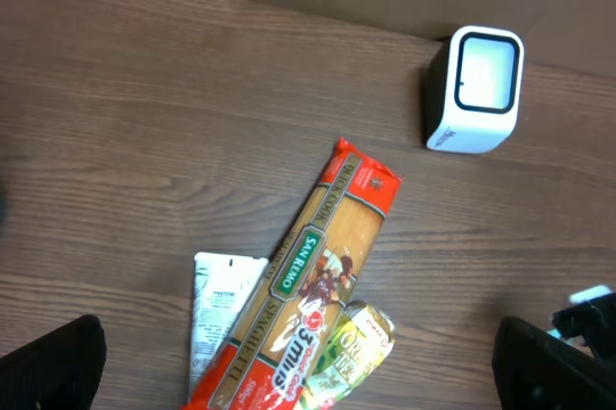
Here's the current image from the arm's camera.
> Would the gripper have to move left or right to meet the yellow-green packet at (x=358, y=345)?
right
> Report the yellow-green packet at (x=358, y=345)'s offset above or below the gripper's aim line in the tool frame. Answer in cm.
19.4 down
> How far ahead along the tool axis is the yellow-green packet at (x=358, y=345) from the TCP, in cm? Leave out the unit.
17.9
